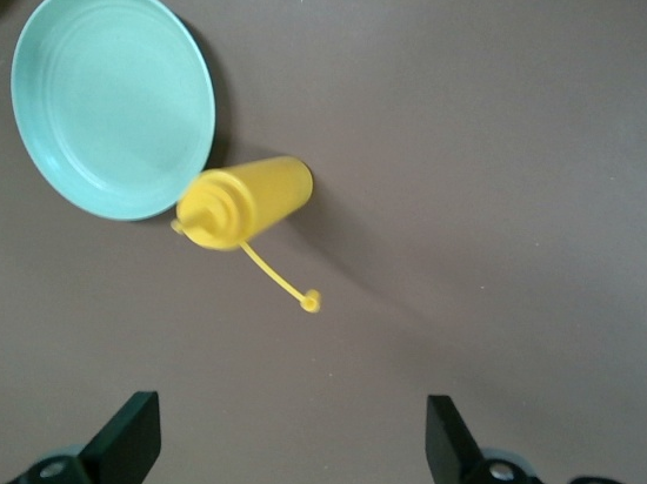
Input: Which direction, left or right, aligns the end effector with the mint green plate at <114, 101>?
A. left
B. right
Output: A.
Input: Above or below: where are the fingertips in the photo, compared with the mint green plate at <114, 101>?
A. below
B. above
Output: A.
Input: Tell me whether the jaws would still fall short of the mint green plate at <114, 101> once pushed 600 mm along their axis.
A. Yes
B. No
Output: B.
